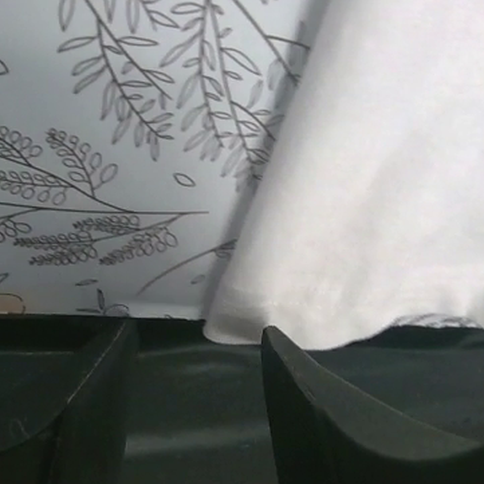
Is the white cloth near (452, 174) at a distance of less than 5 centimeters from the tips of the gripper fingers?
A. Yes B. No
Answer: B
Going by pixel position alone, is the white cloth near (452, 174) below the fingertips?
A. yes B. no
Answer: B
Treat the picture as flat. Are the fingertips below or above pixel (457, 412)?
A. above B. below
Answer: A
